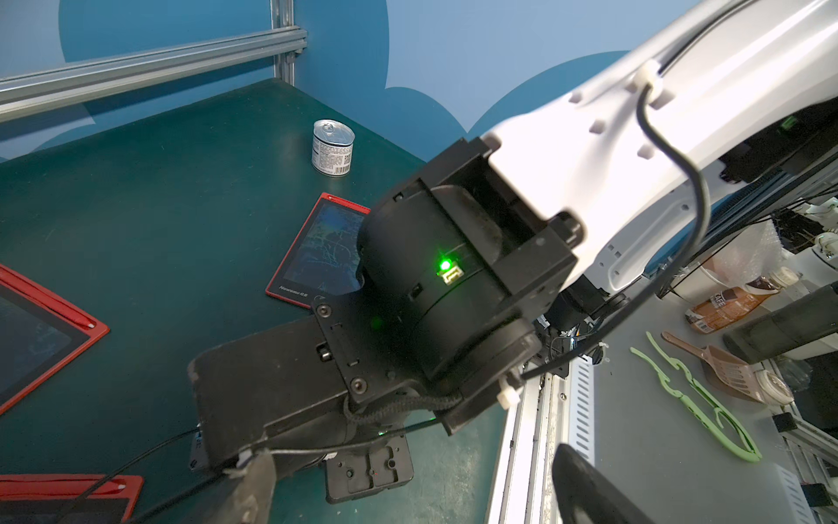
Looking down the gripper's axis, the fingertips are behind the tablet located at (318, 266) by thirty-two centimetres.
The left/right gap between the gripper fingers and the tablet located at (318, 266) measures fourteen centimetres left.
